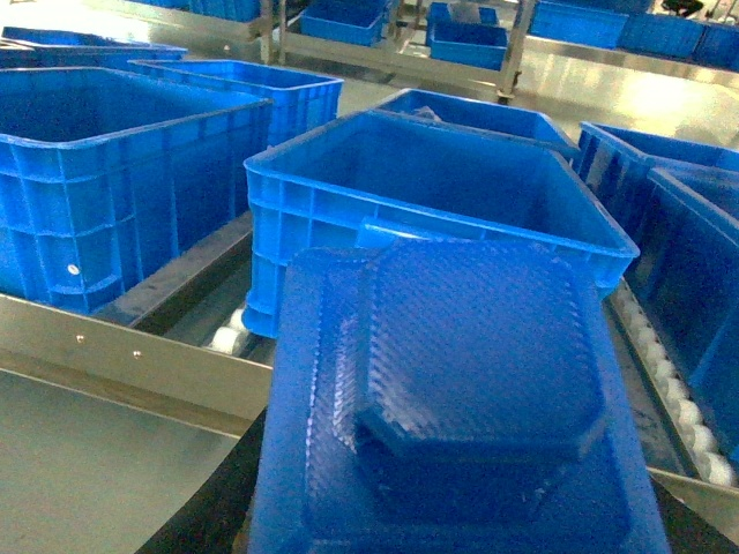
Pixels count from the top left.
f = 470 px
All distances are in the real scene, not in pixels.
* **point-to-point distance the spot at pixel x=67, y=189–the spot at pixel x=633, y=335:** 648 mm
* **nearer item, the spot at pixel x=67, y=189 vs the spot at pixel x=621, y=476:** The spot at pixel x=621, y=476
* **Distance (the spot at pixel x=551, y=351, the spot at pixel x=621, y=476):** 19 mm
